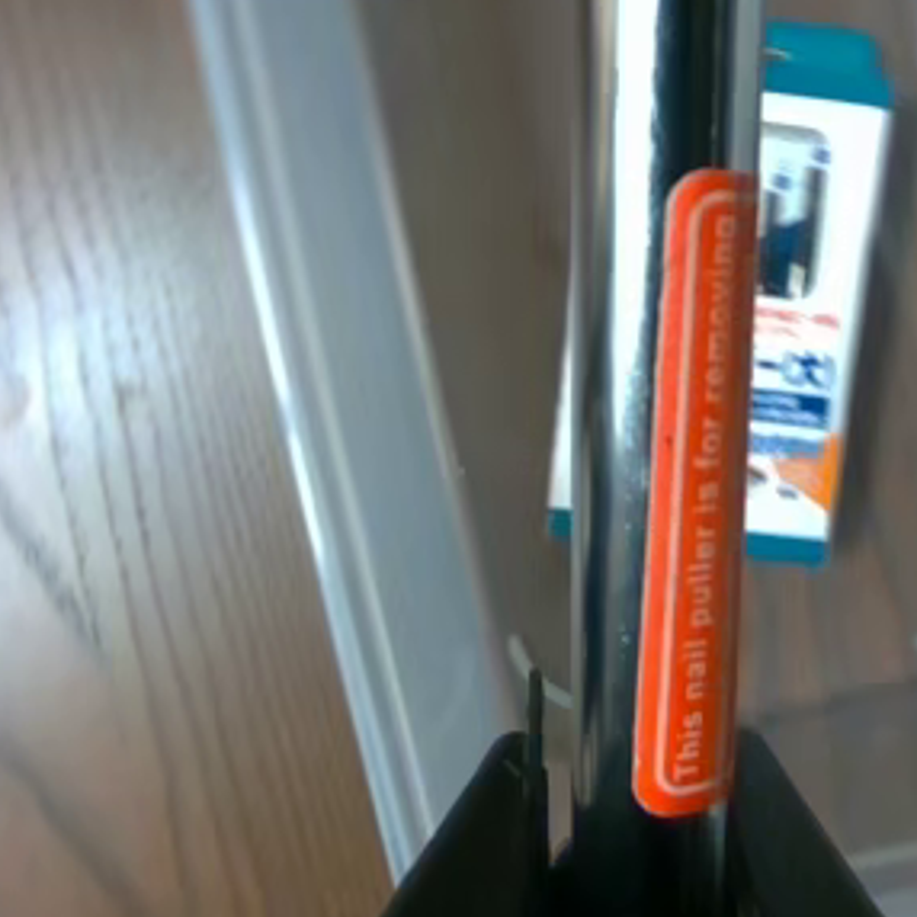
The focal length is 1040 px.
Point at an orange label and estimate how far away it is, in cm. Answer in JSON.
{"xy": [706, 277], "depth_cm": 6.5}
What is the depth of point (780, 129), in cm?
27.4
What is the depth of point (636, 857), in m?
0.069
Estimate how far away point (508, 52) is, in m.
0.299
